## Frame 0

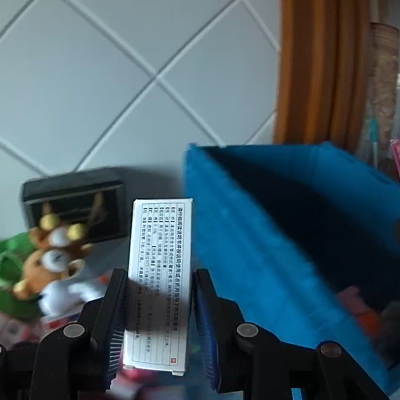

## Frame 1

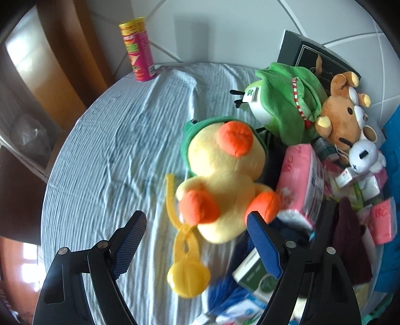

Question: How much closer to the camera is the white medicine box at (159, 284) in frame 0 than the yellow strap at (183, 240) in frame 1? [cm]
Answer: 8.3 centimetres.

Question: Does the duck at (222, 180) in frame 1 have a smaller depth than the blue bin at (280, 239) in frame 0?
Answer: Yes.

